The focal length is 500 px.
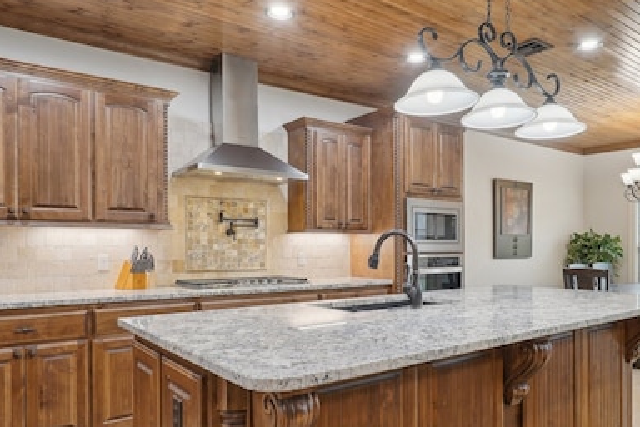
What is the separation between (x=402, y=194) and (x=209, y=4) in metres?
2.25

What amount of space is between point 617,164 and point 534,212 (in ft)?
5.46

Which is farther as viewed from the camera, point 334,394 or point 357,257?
point 357,257

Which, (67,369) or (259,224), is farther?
(259,224)

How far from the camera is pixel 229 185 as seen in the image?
14.8 ft

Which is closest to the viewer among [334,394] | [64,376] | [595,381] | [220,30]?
[334,394]

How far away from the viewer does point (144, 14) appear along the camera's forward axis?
355 cm

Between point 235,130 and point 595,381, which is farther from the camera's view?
point 235,130

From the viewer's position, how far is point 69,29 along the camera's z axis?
379 cm

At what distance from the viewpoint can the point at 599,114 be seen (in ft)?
18.5

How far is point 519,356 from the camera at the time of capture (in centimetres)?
200

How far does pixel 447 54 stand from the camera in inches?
161

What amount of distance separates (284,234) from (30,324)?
221cm

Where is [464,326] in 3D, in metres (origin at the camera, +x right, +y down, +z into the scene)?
(0.56, 0.43, 1.87)

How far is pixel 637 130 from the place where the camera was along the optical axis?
6.38m

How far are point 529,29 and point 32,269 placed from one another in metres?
3.85

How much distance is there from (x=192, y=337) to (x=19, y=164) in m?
2.31

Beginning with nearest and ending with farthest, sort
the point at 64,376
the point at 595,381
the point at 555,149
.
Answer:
the point at 595,381 → the point at 64,376 → the point at 555,149

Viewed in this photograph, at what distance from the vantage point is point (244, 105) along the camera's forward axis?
4.28 metres

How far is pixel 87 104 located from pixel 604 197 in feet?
22.7

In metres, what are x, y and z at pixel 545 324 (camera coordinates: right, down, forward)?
(0.88, 0.43, 1.86)

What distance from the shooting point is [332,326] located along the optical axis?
1925 millimetres

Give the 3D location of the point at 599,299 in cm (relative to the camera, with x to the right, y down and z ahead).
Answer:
(156, 48, 264)
